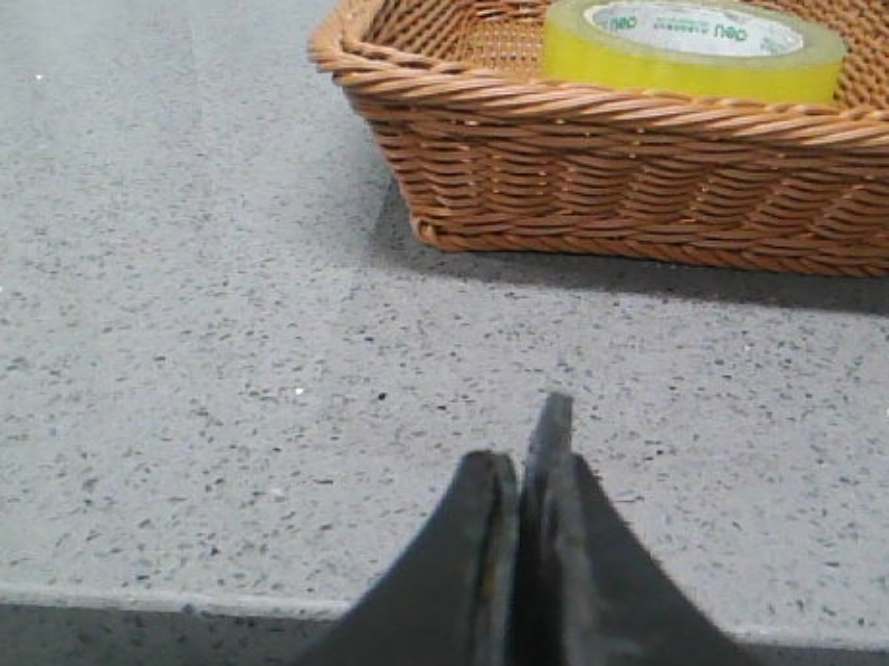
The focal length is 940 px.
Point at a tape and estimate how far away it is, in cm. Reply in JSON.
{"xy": [747, 64], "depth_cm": 30.9}
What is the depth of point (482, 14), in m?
0.544
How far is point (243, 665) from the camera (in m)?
0.184
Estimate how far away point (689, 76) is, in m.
0.305
